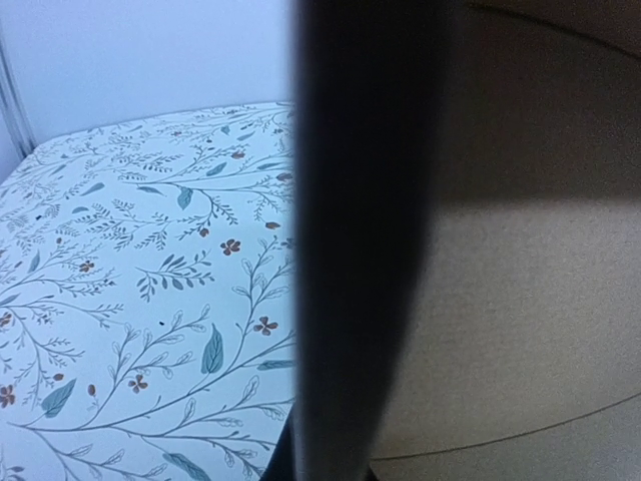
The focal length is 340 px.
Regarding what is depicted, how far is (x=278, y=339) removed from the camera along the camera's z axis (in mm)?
198

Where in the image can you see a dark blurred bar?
[361, 239]

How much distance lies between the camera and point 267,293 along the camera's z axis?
0.736 ft

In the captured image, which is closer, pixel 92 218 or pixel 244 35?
pixel 92 218

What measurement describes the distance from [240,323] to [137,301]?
0.264ft

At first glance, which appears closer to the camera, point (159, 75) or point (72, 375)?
point (72, 375)

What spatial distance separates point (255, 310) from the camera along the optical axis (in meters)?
0.214

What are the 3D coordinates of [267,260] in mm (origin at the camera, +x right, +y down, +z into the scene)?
(-36, 18, 248)

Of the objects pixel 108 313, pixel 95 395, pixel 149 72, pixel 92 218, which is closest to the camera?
pixel 95 395

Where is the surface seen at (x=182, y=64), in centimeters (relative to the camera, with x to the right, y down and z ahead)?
(-20.4, -25.9, 44.7)

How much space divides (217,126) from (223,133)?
0.030 m

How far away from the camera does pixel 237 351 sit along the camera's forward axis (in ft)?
0.625

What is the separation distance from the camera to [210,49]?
0.440m

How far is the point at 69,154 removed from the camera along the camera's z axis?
1.339 ft

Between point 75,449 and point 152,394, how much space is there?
61 mm

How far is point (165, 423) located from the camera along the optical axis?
0.504 feet

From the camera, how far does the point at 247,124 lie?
43.8 cm

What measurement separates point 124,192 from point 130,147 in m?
0.119
